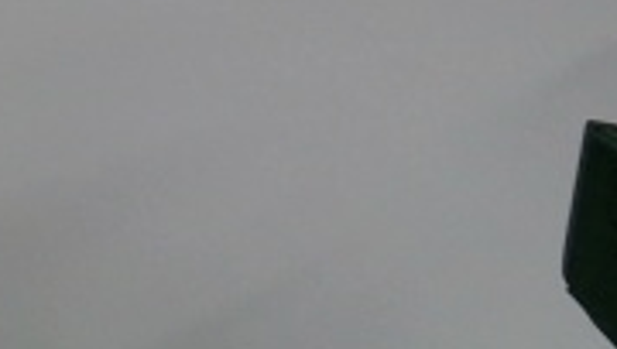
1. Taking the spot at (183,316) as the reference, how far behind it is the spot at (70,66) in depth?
6.3 centimetres
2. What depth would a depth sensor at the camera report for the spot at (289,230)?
24.1 centimetres
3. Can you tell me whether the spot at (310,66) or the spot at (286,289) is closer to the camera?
the spot at (286,289)
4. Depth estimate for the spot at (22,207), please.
22.7 centimetres
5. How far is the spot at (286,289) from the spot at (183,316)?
3.2 centimetres
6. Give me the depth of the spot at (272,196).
25.0 centimetres
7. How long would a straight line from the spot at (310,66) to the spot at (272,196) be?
7.2 centimetres
